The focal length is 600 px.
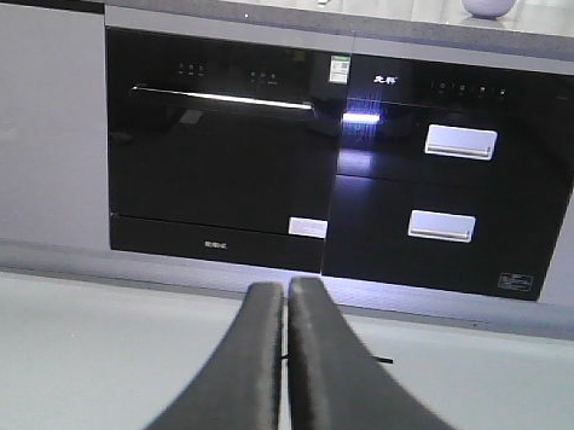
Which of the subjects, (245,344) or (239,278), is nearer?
(245,344)

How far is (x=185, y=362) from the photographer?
1447mm

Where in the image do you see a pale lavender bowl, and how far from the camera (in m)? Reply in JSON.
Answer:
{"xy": [488, 3], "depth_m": 1.408}

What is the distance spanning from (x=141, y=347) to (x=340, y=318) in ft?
4.776

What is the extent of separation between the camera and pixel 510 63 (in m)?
1.371

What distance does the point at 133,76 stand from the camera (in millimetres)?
1433

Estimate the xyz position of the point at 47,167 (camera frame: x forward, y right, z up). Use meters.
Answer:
(1.555, -0.620, 0.124)

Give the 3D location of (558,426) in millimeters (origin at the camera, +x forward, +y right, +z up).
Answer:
(1405, 606, -471)

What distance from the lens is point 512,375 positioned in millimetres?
1555

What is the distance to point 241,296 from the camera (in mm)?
1706

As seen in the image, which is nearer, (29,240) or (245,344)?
(245,344)

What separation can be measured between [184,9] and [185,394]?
1384mm

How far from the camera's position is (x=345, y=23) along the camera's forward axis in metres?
1.339

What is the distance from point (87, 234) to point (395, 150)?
85.5 cm

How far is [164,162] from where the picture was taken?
5.023 ft

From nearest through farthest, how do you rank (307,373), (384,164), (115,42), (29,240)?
(307,373)
(115,42)
(384,164)
(29,240)

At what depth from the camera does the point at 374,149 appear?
148.9 cm

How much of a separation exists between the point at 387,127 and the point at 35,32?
2.846 ft
